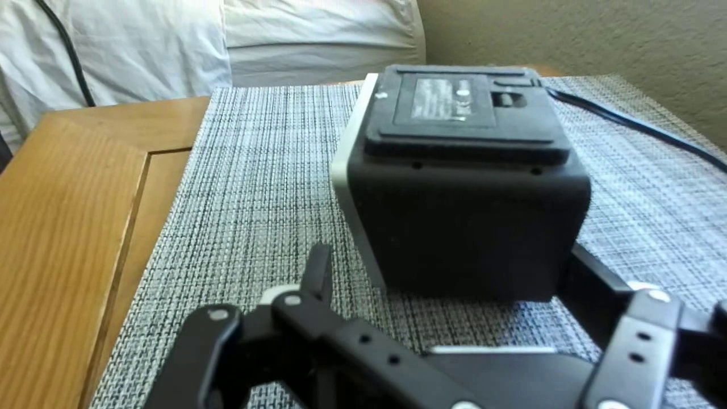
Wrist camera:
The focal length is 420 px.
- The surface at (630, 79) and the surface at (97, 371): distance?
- roughly 45.8 cm
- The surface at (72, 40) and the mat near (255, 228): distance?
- roughly 43.3 cm
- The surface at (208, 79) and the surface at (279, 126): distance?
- roughly 29.4 cm
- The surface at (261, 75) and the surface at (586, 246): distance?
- roughly 46.2 cm
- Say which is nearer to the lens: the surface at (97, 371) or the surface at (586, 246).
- the surface at (97, 371)
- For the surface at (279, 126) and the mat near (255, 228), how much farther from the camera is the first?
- roughly 7.4 cm
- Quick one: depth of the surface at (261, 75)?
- roughly 54.1 cm
